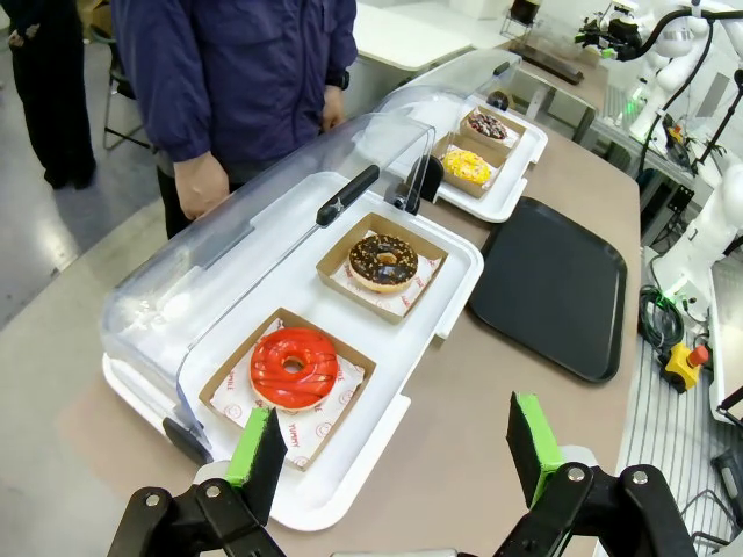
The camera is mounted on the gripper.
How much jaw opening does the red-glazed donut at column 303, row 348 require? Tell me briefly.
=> Probably around 9.1 cm.
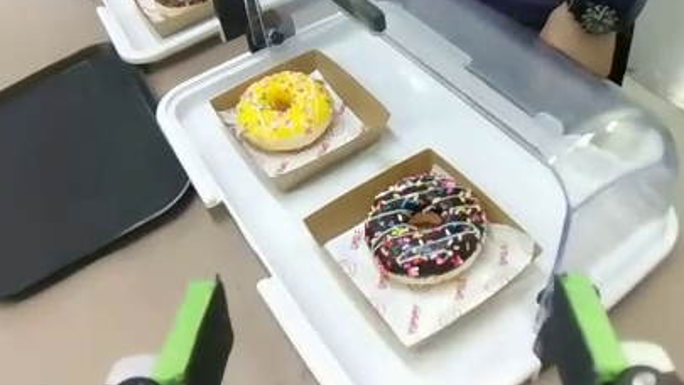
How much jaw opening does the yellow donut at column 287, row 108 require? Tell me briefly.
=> Probably around 9.1 cm.
